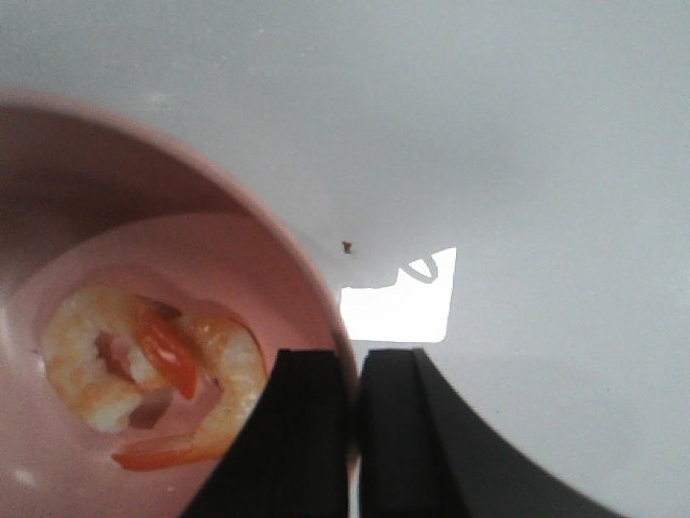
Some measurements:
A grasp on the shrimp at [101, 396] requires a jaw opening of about 3.8 cm.
